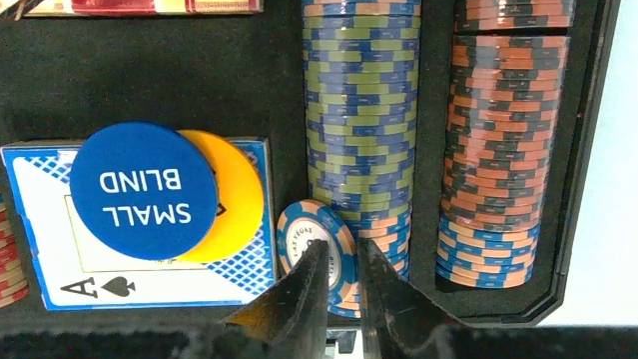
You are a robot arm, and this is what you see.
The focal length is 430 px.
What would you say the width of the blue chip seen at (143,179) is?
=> approximately 0.048m
